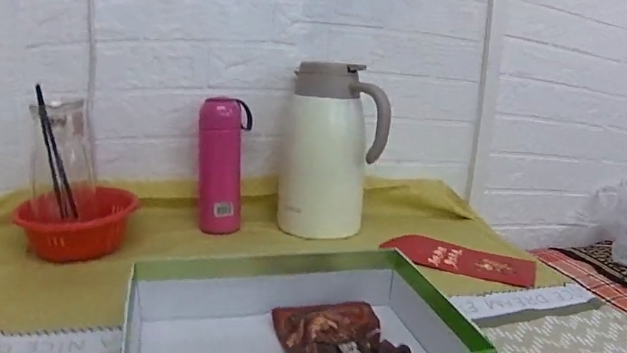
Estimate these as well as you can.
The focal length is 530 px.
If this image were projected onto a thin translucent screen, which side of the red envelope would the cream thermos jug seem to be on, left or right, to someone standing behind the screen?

right

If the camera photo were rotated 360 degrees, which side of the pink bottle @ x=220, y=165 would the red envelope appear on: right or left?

right

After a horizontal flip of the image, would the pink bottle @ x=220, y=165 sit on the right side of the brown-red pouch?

yes

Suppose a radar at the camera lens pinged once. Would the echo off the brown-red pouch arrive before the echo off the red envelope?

yes

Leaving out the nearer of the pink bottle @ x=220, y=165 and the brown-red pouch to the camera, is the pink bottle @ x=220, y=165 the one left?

yes

